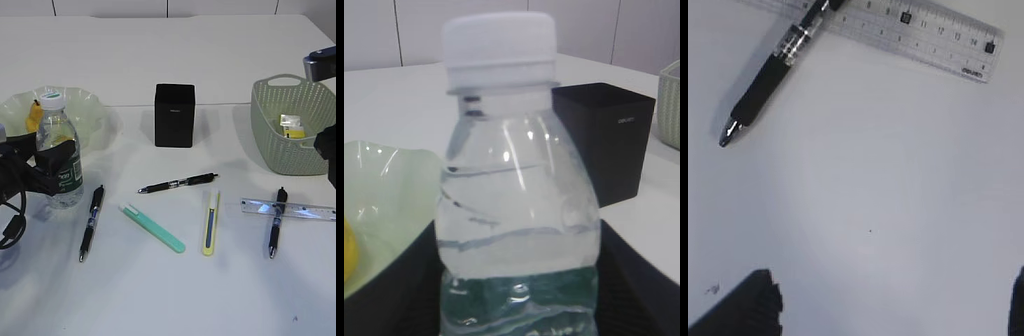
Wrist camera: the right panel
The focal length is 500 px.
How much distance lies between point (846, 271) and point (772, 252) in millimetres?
44

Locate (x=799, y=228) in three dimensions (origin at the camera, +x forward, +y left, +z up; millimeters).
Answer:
(283, 31, -34)

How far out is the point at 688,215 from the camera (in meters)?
0.277

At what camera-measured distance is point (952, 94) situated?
272 millimetres

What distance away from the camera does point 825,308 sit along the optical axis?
294mm

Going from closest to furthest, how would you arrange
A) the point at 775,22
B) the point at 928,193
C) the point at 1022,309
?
the point at 1022,309 → the point at 775,22 → the point at 928,193

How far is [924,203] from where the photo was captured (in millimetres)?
284

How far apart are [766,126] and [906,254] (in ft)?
0.354

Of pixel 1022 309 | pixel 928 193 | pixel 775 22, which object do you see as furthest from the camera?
pixel 928 193

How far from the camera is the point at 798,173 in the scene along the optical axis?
0.907 ft

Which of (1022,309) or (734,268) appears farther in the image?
(734,268)

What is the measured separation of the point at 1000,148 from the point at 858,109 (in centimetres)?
8.4

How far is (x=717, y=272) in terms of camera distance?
28.5 centimetres

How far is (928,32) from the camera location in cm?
26.2

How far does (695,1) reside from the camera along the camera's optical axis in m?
0.255

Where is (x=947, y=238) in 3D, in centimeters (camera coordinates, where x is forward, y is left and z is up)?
(29.0, -5.4, -4.2)

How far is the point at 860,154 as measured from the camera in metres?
0.276

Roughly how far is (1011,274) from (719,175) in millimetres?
180

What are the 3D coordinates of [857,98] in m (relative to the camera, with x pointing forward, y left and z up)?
(0.270, -0.001, 0.037)

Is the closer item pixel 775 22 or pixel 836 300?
pixel 775 22

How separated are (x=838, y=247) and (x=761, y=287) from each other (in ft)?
0.599

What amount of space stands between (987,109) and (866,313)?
0.139 meters
